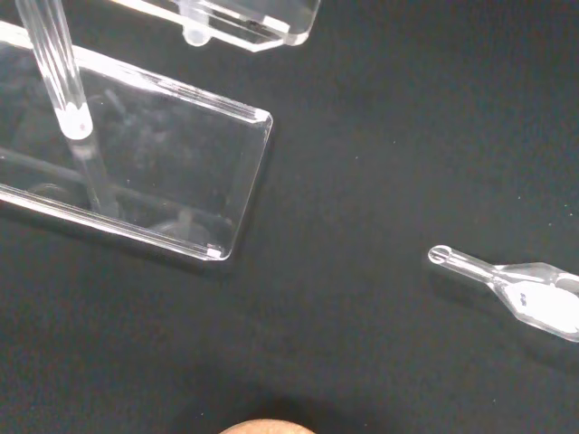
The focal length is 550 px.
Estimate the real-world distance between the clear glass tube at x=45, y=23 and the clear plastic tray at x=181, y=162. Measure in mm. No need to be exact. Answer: 109 mm.
